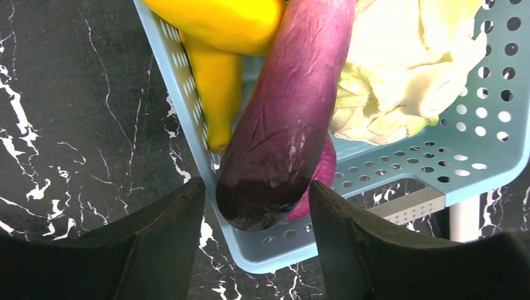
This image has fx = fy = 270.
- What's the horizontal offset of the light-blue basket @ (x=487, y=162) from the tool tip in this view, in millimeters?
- Just about 167 millimeters to the right.
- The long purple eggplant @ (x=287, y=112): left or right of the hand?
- Right, as far as I can tell.
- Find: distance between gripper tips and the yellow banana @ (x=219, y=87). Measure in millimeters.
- The fingertips are 67 millimeters from the yellow banana @ (x=219, y=87).
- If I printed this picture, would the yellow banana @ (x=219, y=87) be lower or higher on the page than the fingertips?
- The yellow banana @ (x=219, y=87) is higher in the picture.
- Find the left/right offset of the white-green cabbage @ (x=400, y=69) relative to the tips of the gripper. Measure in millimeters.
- Around 78 millimeters to the right.
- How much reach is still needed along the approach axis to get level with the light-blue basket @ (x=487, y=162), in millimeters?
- About 36 millimeters, forward only.
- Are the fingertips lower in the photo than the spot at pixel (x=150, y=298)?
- No.
